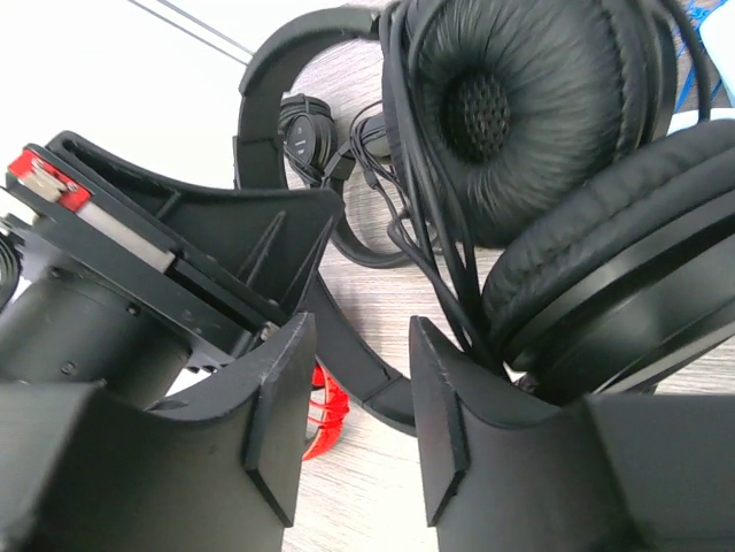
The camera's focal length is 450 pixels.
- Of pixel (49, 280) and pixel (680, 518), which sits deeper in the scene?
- pixel (49, 280)
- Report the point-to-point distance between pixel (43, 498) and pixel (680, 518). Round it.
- around 4 centimetres
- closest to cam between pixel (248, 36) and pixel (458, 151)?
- pixel (458, 151)
